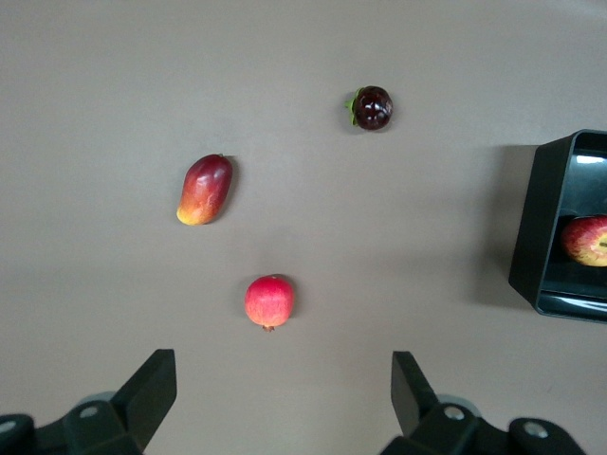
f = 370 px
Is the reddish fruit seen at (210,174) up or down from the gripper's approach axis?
up
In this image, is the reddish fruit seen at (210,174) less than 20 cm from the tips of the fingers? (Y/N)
N
